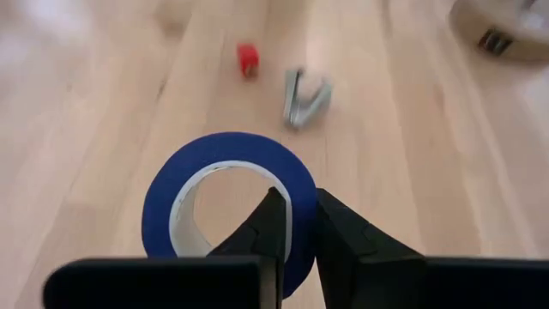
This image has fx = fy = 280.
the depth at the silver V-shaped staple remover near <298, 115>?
262 millimeters
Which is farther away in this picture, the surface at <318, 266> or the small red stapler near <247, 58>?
the small red stapler near <247, 58>
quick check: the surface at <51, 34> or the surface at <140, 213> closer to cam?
the surface at <140, 213>
